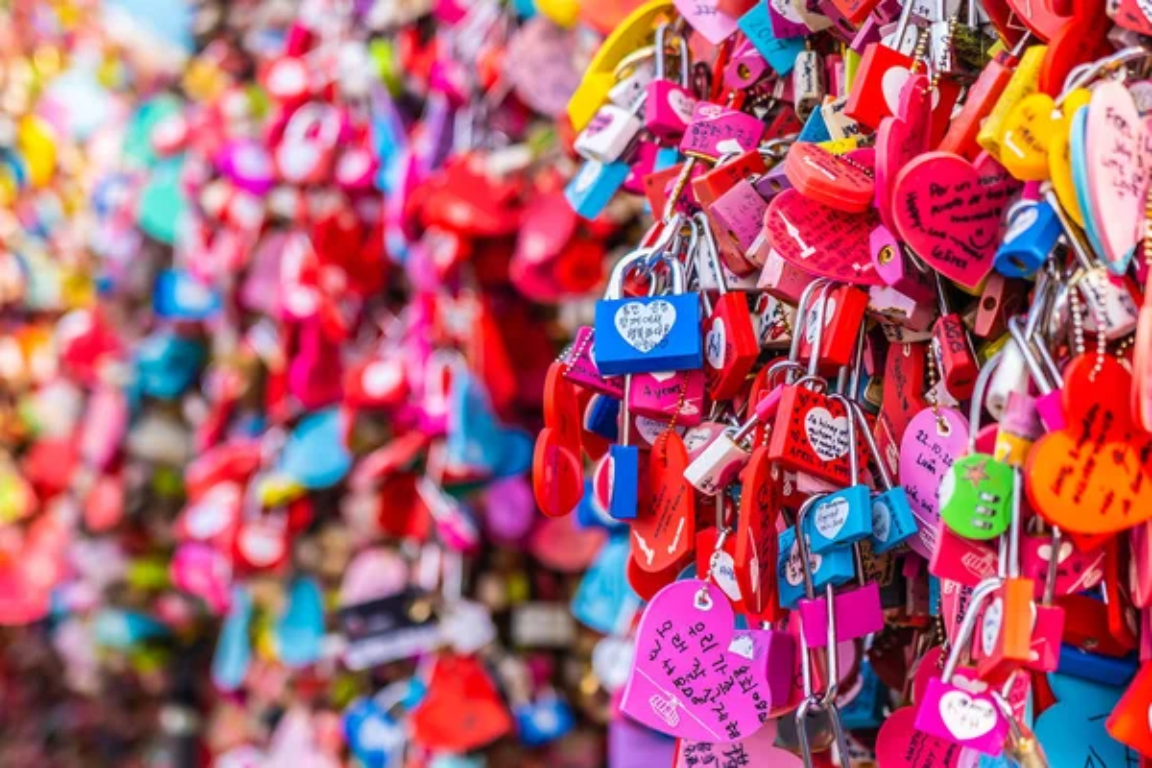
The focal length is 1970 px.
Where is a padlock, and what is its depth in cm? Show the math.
Location: (1007, 609)
Edge pixels: (999, 684), (1020, 471)
Span in pixels = √((1020 − 999)² + (684 − 471)²) = 214 px
Actual span ≈ 8.3 cm
Depth = focal length × actual span ÷ span in pixels = 1970 × 8.3 ÷ 214 = 76.4 cm
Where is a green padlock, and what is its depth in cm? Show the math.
Location: (978, 480)
Edge pixels: (974, 538), (989, 360)
Span in pixels = √((989 − 974)² + (538 − 360)²) = 179 px
Actual span ≈ 7.1 cm
Depth = focal length × actual span ÷ span in pixels = 1970 × 7.1 ÷ 179 = 78.1 cm
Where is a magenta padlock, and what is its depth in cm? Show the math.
Location: (964, 699)
Edge pixels: (960, 745), (984, 580)
Span in pixels = √((984 − 960)² + (745 − 580)²) = 167 px
Actual span ≈ 6.5 cm
Depth = focal length × actual span ÷ span in pixels = 1970 × 6.5 ÷ 167 = 76.7 cm
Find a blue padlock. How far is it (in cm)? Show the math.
Location: (888, 500)
Edge pixels: (859, 402), (897, 544)
Span in pixels = √((897 − 859)² + (544 − 402)²) = 147 px
Actual span ≈ 6.4 cm
Depth = focal length × actual span ÷ span in pixels = 1970 × 6.4 ÷ 147 = 85.8 cm
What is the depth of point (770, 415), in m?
0.88
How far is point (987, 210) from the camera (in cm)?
83.2
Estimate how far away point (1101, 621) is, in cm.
83.0
